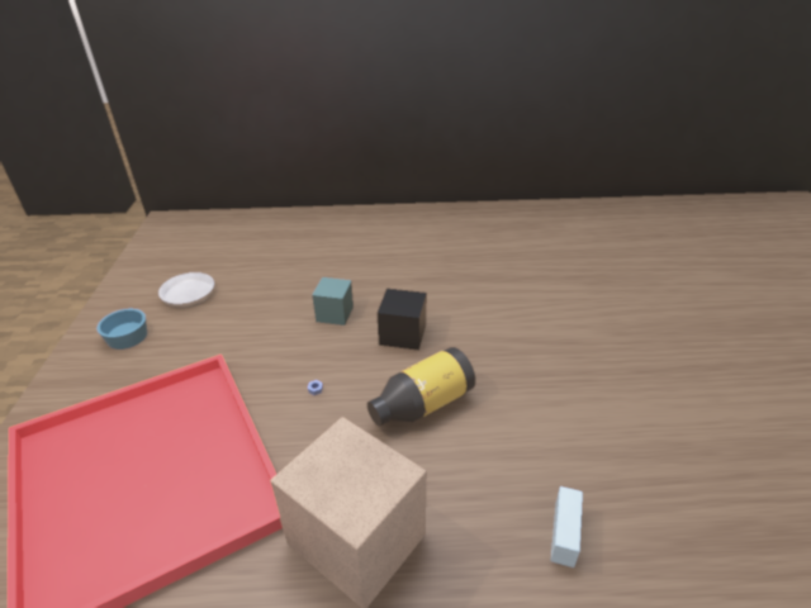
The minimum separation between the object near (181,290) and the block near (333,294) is 17.3cm.
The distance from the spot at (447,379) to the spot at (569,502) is 17.9cm.
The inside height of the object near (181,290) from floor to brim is 1.1cm.
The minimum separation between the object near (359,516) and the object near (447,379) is 6.2cm.
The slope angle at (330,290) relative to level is 2 degrees.
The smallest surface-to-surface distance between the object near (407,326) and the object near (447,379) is 5.2cm.
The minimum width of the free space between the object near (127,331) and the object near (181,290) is 4.2cm.
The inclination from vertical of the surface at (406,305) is 90 degrees.
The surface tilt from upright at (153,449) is 90 degrees.
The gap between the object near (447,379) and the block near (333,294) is 15.5cm.
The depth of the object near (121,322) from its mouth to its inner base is 2.0cm.
